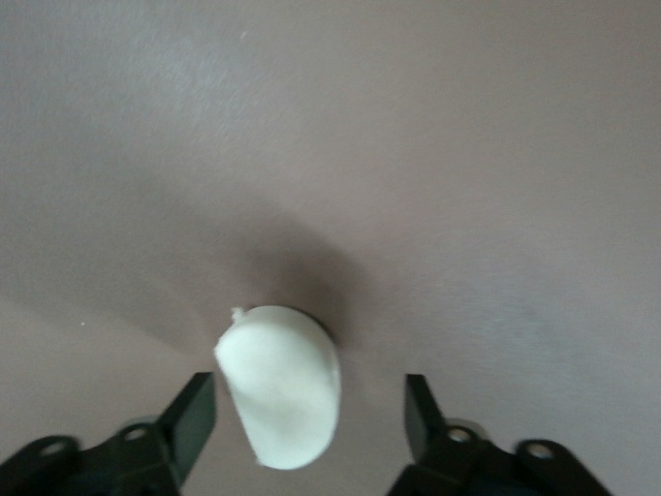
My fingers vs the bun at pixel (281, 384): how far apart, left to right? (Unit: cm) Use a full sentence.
The left/right gap between the gripper fingers and the bun at pixel (281, 384) measures 1.0 cm left.
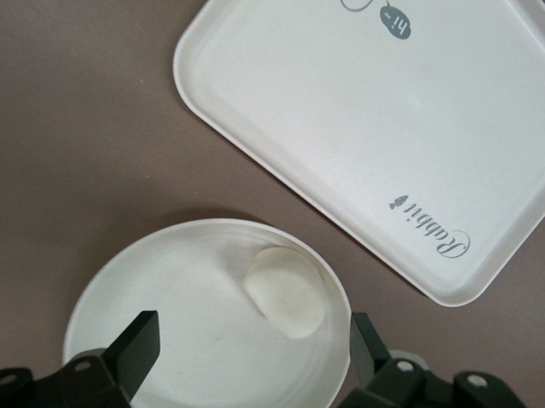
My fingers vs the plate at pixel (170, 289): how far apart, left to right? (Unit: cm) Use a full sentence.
The left/right gap between the gripper fingers and the plate at pixel (170, 289) measures 6.4 cm left.
